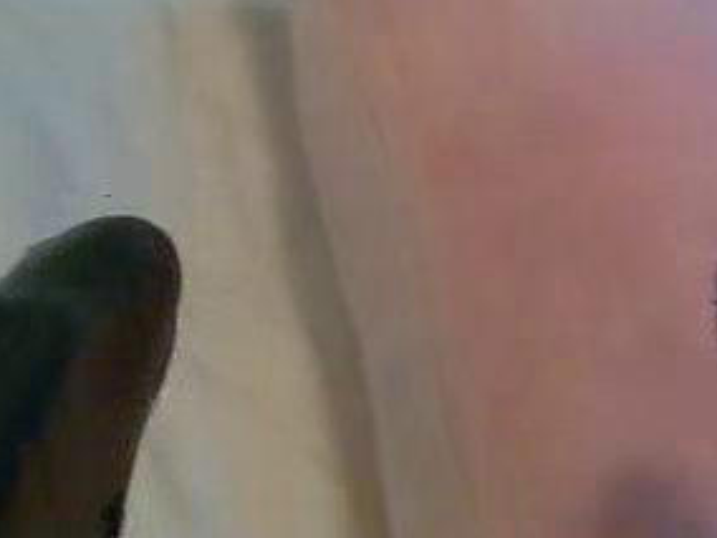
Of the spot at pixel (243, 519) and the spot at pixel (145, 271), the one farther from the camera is the spot at pixel (243, 519).
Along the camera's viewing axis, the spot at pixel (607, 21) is 21cm out.
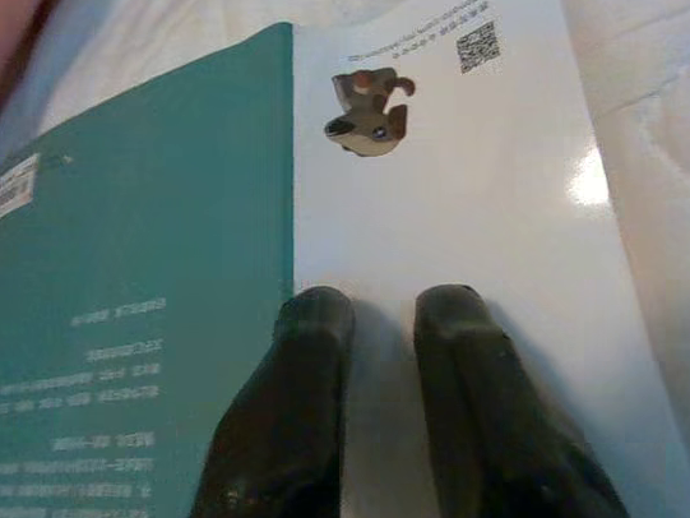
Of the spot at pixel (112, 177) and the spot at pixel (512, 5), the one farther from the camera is the spot at pixel (112, 177).
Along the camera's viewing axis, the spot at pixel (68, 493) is 13cm out.
